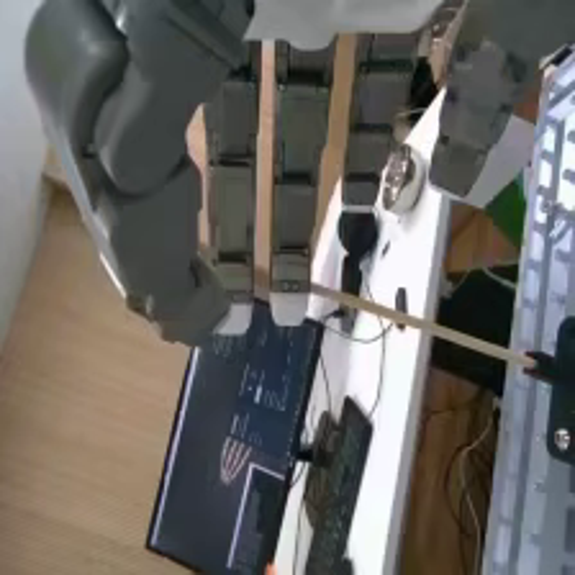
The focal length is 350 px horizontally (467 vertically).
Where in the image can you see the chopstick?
(450,337)

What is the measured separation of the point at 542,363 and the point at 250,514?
2.704 feet

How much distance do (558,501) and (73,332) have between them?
2.813m

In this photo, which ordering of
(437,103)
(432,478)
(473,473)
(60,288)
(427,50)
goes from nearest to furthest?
(437,103)
(473,473)
(432,478)
(427,50)
(60,288)

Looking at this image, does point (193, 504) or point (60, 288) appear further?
point (60, 288)

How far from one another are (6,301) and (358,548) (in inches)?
103.88

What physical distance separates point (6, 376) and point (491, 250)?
3.015m

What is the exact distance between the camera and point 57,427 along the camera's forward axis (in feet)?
7.786

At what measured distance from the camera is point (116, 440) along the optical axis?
94.82 inches

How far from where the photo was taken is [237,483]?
880mm

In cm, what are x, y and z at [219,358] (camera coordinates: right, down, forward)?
(-18.5, 14.0, 90.4)

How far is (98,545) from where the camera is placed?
7.608ft

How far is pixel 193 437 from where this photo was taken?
89.6cm

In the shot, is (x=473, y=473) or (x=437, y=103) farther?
(x=473, y=473)

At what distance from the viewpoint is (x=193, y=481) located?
888mm

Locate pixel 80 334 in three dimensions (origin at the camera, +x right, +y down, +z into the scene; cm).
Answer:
(-148.4, 26.0, 246.2)

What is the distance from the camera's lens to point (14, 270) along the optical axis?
2.309 m

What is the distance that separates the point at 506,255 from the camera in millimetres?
1460
